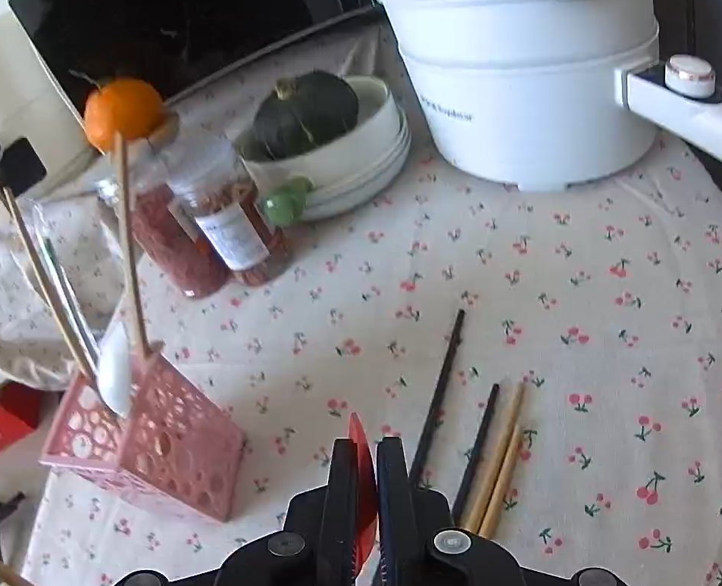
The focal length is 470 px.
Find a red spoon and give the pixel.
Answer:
(364, 513)

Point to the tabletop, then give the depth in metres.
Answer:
(595, 331), 0.262 metres

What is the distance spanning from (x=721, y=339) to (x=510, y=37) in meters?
0.230

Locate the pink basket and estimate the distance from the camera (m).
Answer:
(163, 453), 0.223 m

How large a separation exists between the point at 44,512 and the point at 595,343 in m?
0.456

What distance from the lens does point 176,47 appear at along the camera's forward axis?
0.459m

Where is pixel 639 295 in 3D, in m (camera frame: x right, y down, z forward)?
(0.181, -0.002, 0.266)

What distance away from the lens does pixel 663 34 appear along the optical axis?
1.185ft

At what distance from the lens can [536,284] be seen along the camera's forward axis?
301 millimetres

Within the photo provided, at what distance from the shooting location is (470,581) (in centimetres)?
6.3

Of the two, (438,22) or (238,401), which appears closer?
(438,22)

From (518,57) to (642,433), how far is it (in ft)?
0.791

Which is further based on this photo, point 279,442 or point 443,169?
point 443,169

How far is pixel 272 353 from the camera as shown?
340 mm

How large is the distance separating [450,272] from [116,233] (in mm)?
456

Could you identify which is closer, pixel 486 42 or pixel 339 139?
pixel 486 42

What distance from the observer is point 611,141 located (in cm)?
30.6

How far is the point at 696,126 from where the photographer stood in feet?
0.719

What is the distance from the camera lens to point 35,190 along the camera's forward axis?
0.540 meters

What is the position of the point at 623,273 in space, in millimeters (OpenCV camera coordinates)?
(177, -16, 282)
